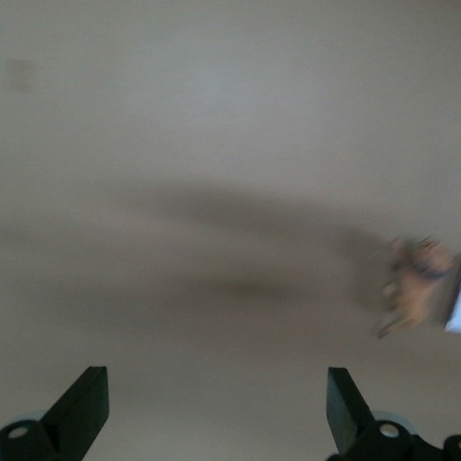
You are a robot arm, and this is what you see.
If you covered the half of the photo that doesn't show the lion statue, which half would stay visible, left or right? Return JSON. Answer: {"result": "right"}
If the left and right halves of the photo were swapped, would the lion statue end up in the right half? Return JSON. Answer: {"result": "no"}
